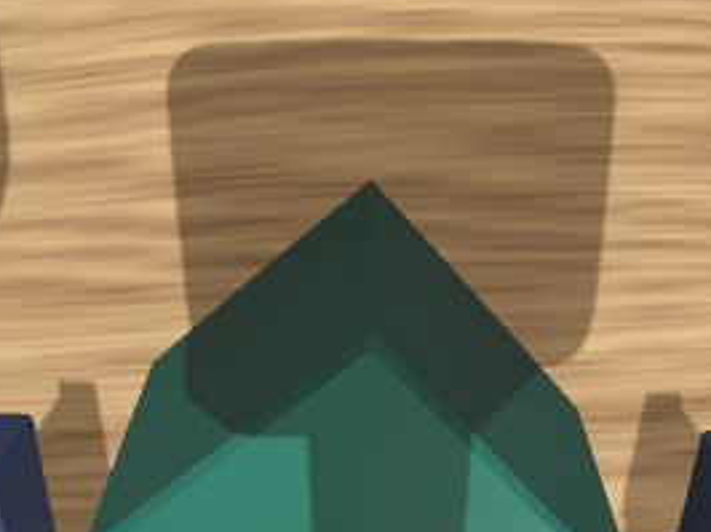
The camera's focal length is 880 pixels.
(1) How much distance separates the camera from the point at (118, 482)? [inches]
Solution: 3.6 in
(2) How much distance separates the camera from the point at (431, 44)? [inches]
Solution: 3.9 in
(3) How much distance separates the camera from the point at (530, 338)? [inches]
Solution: 4.5 in
